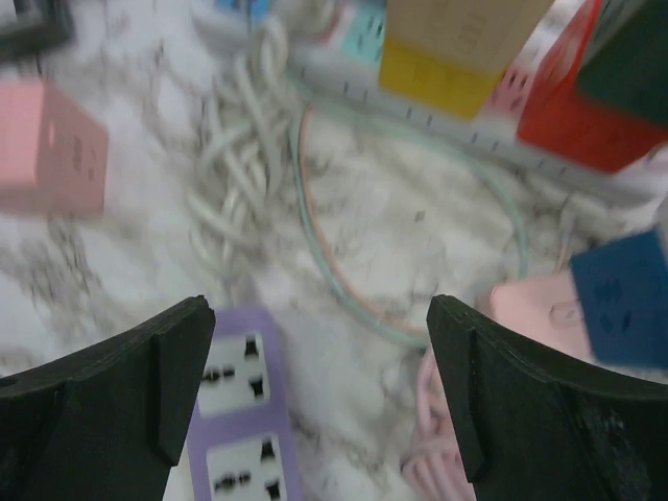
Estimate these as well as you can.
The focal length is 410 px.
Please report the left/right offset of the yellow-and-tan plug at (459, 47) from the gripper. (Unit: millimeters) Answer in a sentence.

The arm's lateral step to align the jaws with the yellow-and-tan plug at (459, 47) is 58 millimeters right.

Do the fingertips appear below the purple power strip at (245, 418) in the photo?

No.

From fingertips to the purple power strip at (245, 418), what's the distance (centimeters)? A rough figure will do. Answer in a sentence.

The distance separating the purple power strip at (245, 418) from the fingertips is 8 centimeters.

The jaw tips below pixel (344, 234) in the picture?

Yes.

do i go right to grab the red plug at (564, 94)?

yes

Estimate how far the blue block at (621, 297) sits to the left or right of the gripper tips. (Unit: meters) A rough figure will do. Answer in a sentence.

The left/right displacement of the blue block at (621, 297) relative to the tool tip is 0.13 meters right.

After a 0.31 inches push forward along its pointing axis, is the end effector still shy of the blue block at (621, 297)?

yes

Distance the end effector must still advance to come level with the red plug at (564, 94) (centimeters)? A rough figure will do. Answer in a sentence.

Counting only the direction the gripper points, the red plug at (564, 94) is ahead of the jaw tips by 9 centimeters.

